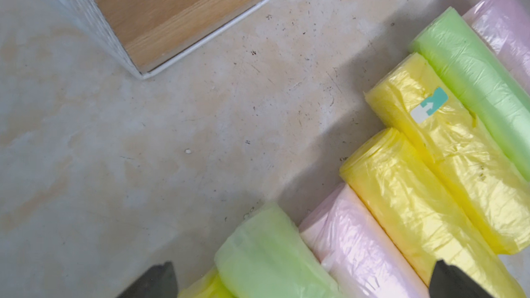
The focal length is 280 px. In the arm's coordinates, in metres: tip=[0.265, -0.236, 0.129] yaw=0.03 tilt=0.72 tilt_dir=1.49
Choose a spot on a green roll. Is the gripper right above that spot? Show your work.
Green roll: pixel (276, 283)
Spot straight below the gripper: (283, 239)
Offset right in the picture ≈ -0.005 m
Offset up in the picture ≈ -0.020 m
Picture right, in the arm's axes = (cos(yaw), sin(yaw)) = (cos(0.03), sin(0.03)) = (1.000, 0.030)
Picture up, in the arm's axes = (-sin(yaw), cos(yaw)) = (-0.030, 1.000)
Move = offset right · picture right + offset up · picture up = -0.005 · (1.000, 0.030) + (-0.020) · (-0.030, 1.000) = (-0.004, -0.020) m
New position = tip + move = (0.265, -0.236) + (-0.004, -0.020) = (0.261, -0.256) m
Distance to move = √((-0.004)² + (-0.020)²) = 0.02040 m
Lined up (within 0.02 m)? 0.02040 ≥ 0.02, so no
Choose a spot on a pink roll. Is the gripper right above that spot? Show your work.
Pink roll: pixel (370, 274)
Spot straight below the gripper: (283, 239)
Offset right in the picture ≈ 0.053 m
Offset up in the picture ≈ -0.021 m
Picture right, in the arm's axes = (cos(yaw), sin(yaw)) = (cos(0.03), sin(0.03)) = (1.000, 0.030)
Picture up, in the arm's axes = (-sin(yaw), cos(yaw)) = (-0.030, 1.000)
Move = offset right · picture right + offset up · picture up = 0.053 · (1.000, 0.030) + (-0.021) · (-0.030, 1.000) = (0.054, -0.019) m
New position = tip + move = (0.265, -0.236) + (0.054, -0.019) = (0.319, -0.255) m
Distance to move = √(0.054² + (-0.019)²) = 0.057 m
Lined up (within 0.02 m)? 0.057 ≥ 0.02, so no
